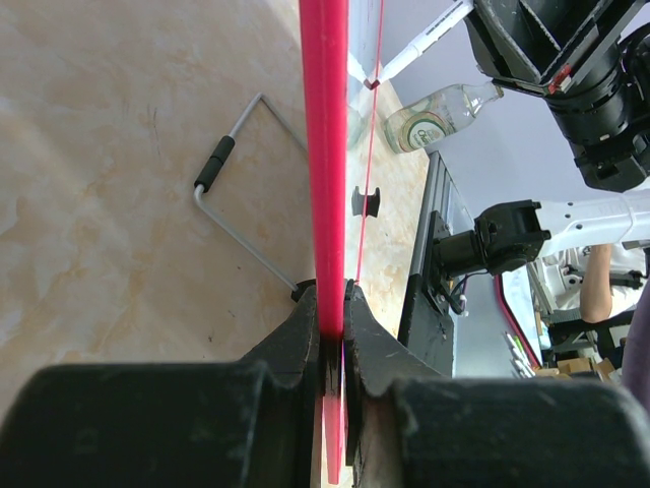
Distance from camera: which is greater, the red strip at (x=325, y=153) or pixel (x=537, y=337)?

Farther: pixel (x=537, y=337)

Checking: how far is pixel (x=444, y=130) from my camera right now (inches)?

Maybe 22.7 in.

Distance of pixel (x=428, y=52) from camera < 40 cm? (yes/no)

no

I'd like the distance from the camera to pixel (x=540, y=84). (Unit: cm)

Around 26.9 cm.

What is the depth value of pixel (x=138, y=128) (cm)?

23.3 cm or so.

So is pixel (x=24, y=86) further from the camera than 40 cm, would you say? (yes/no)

no

